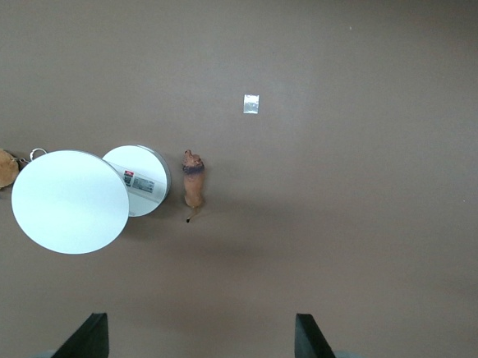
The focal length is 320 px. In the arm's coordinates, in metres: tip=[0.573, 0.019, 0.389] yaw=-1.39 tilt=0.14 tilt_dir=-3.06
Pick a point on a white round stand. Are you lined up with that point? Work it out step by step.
White round stand: pixel (140, 180)
Where the gripper would land: (219, 185)
Offset right in the image ≈ -0.131 m
Offset up in the image ≈ 0.017 m
Image right, in the arm's axes = (cos(yaw), sin(yaw)) = (cos(-1.39), sin(-1.39)) = (0.180, -0.984)
Image up, in the arm's axes = (-sin(yaw), cos(yaw)) = (0.984, 0.180)
Move = offset right · image right + offset up · image up = -0.131 · (0.180, -0.984) + 0.017 · (0.984, 0.180) = (-0.007, 0.132) m
New position = tip + move = (0.573, 0.019) + (-0.007, 0.132) = (0.566, 0.151) m
Length of the move = √((-0.007)² + 0.132²) = 0.132 m
Lined up (within 0.02 m)? 0.132 ≥ 0.02, so no
